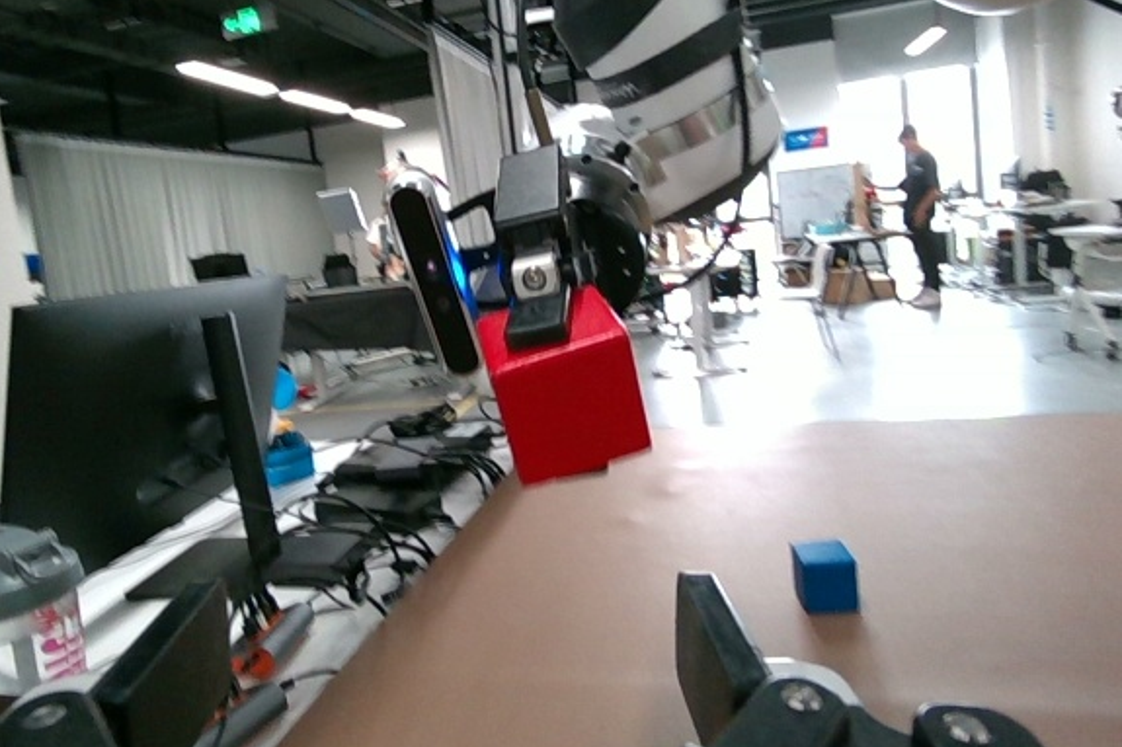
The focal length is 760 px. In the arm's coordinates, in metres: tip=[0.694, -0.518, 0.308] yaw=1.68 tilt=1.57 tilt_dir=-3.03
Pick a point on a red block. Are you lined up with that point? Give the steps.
Red block: pixel (562, 385)
Where the gripper would land if lowered vertically: below the image
Gap right in the image ≈ 0.034 m
Gap up in the image ≈ 0.121 m
Image right, in the arm's axes = (cos(yaw), sin(yaw)) = (cos(1.68), sin(1.68)) = (-0.109, 0.994)
Image up, in the arm's axes = (-sin(yaw), cos(yaw)) = (-0.994, -0.109)
Move = gap right · image right + gap up · image up = 0.034 · (-0.109, 0.994) + 0.121 · (-0.994, -0.109) = (-0.124, 0.021) m
Goal = tip + move = (0.694, -0.518) + (-0.124, 0.021) = (0.570, -0.497) m
Length of the move = √((-0.124)² + 0.021²) = 0.126 m
Lined up (within 0.02 m)? 0.126 ≥ 0.02, so no
